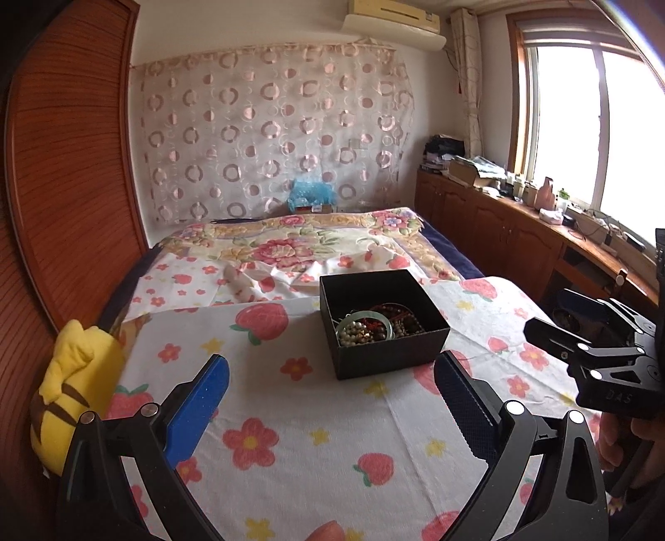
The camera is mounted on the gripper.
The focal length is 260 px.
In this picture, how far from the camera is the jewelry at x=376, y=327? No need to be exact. Approx. 304mm.
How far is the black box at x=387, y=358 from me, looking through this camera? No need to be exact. Approx. 260mm.
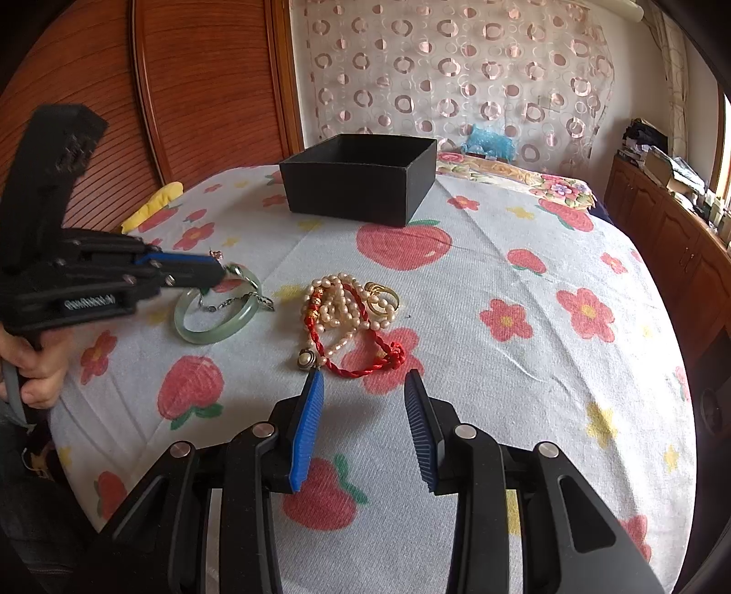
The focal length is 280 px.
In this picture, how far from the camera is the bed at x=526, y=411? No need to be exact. Approx. 119mm.
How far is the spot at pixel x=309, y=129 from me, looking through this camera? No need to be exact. Approx. 2013mm.
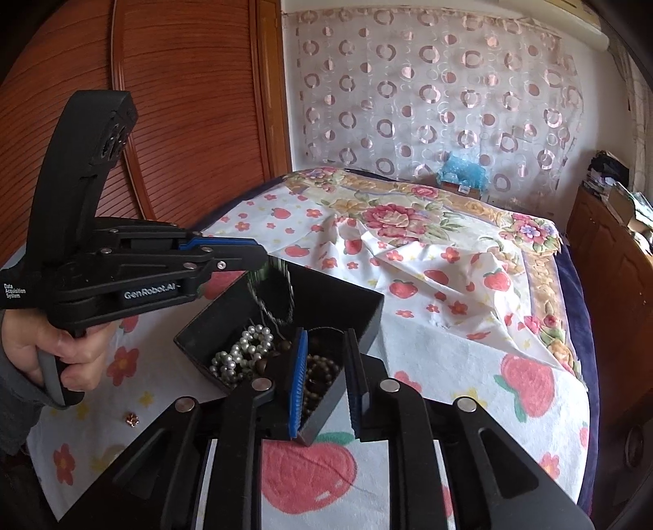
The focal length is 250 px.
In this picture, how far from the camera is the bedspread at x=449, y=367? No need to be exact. Approx. 202mm.
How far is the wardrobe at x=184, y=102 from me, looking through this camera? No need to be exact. Approx. 683mm.
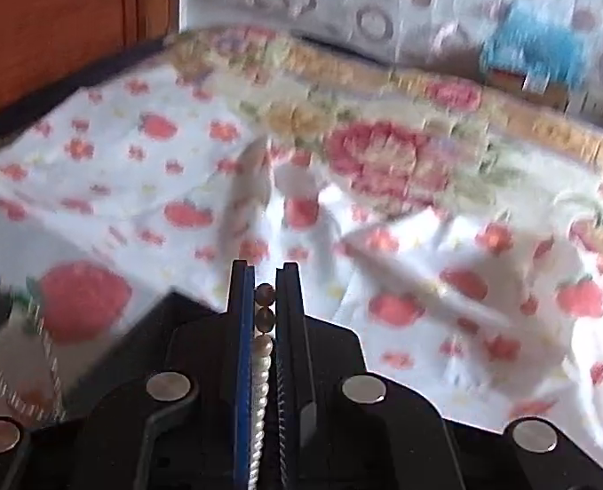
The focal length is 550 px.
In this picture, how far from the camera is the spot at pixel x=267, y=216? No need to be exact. Approx. 852mm.
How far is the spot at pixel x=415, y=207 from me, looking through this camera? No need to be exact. Approx. 955mm.
